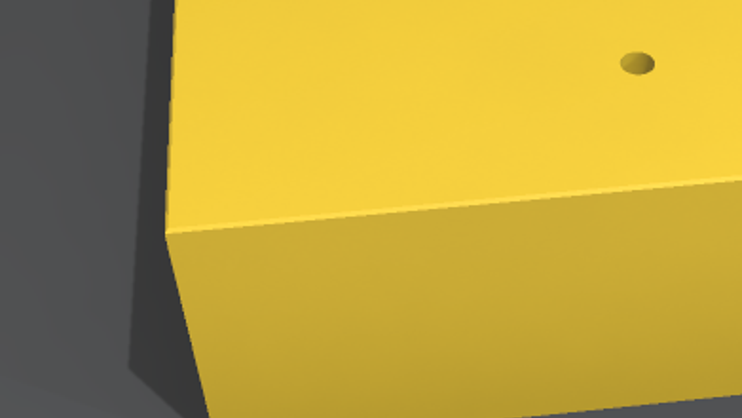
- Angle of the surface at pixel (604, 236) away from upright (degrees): 0
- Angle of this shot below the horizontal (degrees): 46
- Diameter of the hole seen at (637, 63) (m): 0.005
